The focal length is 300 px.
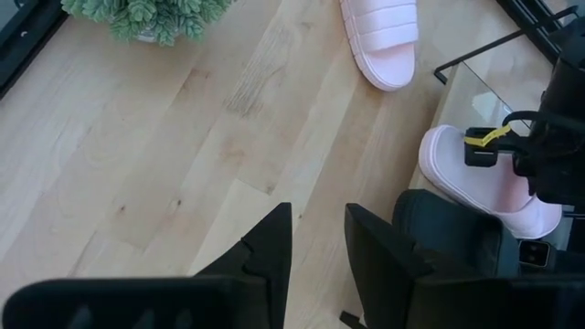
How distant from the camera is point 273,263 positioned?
0.214ft

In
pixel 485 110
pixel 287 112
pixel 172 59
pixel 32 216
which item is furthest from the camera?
pixel 485 110

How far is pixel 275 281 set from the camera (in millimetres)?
67

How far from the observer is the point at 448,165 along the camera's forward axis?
361 mm

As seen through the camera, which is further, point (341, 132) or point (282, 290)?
point (341, 132)

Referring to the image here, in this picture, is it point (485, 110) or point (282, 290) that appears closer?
point (282, 290)

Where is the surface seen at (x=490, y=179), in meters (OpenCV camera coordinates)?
(0.255, 0.016, 0.383)

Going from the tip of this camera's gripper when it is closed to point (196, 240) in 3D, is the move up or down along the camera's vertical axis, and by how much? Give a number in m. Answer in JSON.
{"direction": "down", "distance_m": 0.057}

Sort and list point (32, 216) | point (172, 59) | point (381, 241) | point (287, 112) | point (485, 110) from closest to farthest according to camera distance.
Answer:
point (381, 241) → point (32, 216) → point (172, 59) → point (287, 112) → point (485, 110)

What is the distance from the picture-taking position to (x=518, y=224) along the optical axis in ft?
1.22

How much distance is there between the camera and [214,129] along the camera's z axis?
32.3 cm

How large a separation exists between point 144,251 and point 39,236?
0.08m

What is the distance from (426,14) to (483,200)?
1.048 feet

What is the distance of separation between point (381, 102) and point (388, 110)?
0.01 metres

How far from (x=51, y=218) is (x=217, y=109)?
0.18 meters

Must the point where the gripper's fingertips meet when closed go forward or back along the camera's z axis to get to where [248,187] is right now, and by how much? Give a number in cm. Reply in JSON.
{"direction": "forward", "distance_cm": 22.4}

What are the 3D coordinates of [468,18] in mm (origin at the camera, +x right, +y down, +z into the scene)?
(316, -271, 533)

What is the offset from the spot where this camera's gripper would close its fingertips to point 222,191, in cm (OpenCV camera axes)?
(-8.9, 0.7, 21.2)

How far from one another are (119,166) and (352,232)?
26.5cm

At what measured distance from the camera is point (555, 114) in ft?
0.93

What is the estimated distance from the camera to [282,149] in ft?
1.17

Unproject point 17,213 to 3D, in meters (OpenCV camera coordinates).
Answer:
(-0.234, 0.039, 0.247)

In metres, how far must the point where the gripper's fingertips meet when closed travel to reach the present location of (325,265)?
0.28

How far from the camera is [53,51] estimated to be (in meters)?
0.27

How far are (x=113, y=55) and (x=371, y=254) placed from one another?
0.32m

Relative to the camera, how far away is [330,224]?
0.38 m

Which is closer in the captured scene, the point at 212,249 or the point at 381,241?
the point at 381,241
